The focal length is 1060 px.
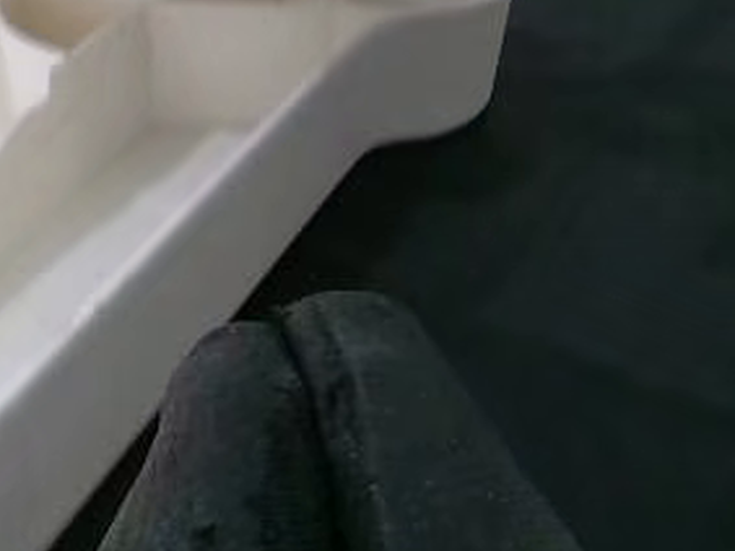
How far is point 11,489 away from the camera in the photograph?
0.138 m

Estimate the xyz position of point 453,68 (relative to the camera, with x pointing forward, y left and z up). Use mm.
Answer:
(246, -19, 47)

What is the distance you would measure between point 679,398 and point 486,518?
0.429 feet

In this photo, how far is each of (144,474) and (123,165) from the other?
0.519ft

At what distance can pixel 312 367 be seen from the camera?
0.080 meters

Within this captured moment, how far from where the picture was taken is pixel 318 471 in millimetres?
72

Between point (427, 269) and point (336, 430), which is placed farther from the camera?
point (427, 269)

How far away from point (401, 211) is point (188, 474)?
16.2 centimetres

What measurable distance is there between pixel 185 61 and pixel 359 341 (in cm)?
16.9

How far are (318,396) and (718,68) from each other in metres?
0.234

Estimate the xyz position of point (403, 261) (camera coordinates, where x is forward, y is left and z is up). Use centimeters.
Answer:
(21.6, -0.7, 0.3)

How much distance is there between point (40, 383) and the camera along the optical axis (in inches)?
5.37

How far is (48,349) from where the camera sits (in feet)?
0.455

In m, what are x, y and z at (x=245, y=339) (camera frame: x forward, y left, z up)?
(0.084, 0.010, -0.005)

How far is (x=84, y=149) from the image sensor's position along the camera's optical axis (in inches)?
8.39

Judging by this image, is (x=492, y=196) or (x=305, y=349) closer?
(x=305, y=349)

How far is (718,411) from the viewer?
0.619 ft

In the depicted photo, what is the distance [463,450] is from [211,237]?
0.100 m

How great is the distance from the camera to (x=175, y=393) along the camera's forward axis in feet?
0.259

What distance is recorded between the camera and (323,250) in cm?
21.4

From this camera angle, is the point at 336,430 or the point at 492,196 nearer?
the point at 336,430
